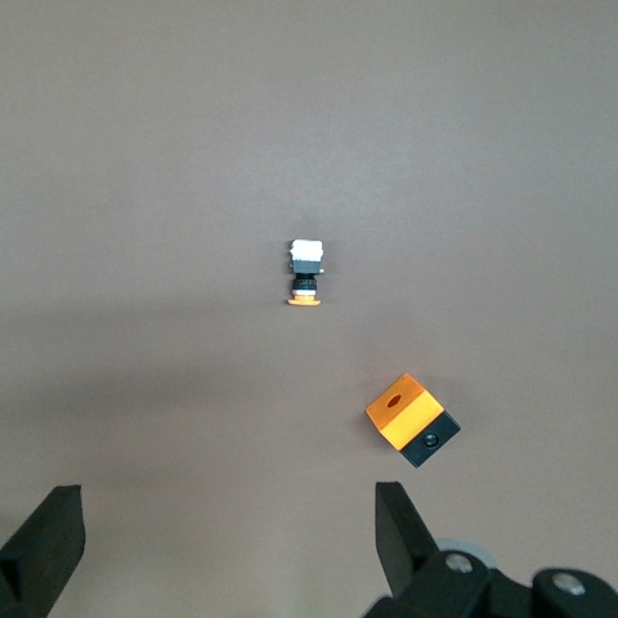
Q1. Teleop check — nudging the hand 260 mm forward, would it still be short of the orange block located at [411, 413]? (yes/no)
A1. Yes

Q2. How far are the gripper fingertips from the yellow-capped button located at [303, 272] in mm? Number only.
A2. 436

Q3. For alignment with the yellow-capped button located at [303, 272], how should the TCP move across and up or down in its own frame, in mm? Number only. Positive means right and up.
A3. (63, 56)

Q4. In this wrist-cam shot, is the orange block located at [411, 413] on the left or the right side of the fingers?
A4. right

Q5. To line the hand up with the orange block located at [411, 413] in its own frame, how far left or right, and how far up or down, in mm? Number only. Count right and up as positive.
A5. (183, -102)

